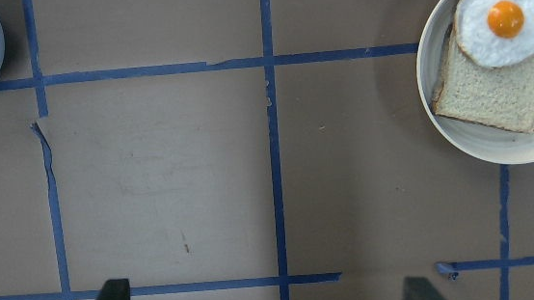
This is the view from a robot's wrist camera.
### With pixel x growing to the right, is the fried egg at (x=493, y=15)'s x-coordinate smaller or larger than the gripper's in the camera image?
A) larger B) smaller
A) larger

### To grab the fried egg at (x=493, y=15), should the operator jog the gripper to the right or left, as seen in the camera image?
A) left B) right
B) right

